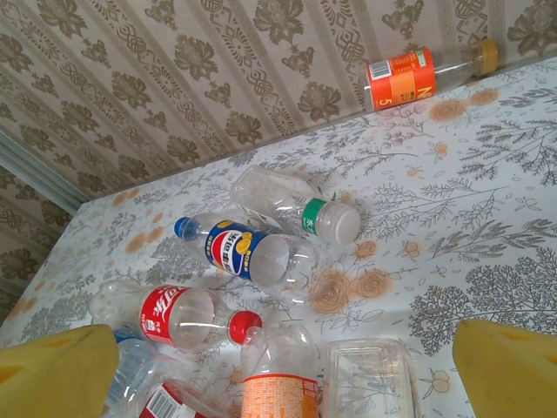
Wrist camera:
1. to point at the orange-labelled bottle located at [399, 77] how must the gripper move in left right and up down
(in centimeters)
Shift it 14.6 centimeters to the right and 4.3 centimeters up.
2. Measured only along the gripper's pointing direction, how far away from the fingertips is the red-labelled bottle located at [178, 315]? (in centimeters)
18.8 centimeters ahead.
3. how much do we shift the wrist sideways to center the fingers on the green-banded bottle located at [296, 205]
(in centimeters)
Probably 1.7 centimeters to the right.
4. Identify whether the red-labelled bottle located at [178, 315] is left or right of the gripper in the image.
Confirmed: left.
5. How far must the fingertips go to be at the blue-labelled bottle located at [252, 254]? (in centimeters)
I'd put it at 24.0 centimeters.
